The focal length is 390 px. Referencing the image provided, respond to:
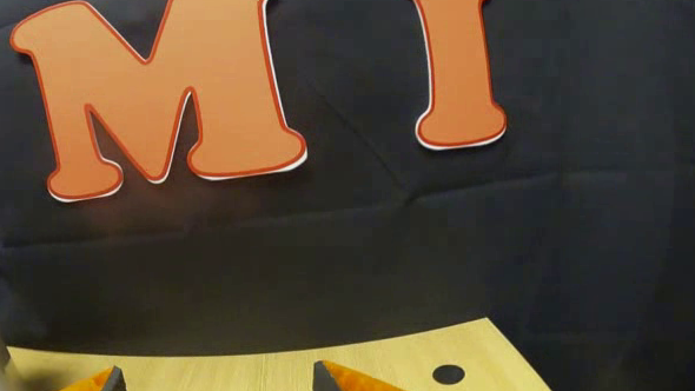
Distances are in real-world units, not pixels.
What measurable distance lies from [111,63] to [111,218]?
30.0 cm

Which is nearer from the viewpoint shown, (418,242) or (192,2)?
(192,2)

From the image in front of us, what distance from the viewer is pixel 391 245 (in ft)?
2.221

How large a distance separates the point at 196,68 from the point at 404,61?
1.081 ft

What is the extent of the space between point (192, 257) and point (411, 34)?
56.6cm

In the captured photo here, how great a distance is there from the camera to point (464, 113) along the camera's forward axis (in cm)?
62.7

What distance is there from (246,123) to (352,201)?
22.5 centimetres

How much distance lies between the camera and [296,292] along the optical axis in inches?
26.17

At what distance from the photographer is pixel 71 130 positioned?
1.552 ft

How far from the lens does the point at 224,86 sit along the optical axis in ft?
1.704

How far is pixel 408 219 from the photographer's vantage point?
2.190 feet

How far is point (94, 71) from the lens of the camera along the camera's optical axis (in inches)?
18.01

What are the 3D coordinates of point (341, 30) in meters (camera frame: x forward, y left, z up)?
(0.542, -0.010, 0.288)

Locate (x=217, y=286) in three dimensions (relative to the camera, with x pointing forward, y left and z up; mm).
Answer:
(625, 225, -187)

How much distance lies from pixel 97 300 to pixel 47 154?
0.340 m

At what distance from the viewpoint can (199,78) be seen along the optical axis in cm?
50.6

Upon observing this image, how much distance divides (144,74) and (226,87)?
0.130 metres

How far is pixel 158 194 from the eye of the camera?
1.800 ft

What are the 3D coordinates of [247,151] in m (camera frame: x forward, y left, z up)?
(0.560, 0.150, 0.077)
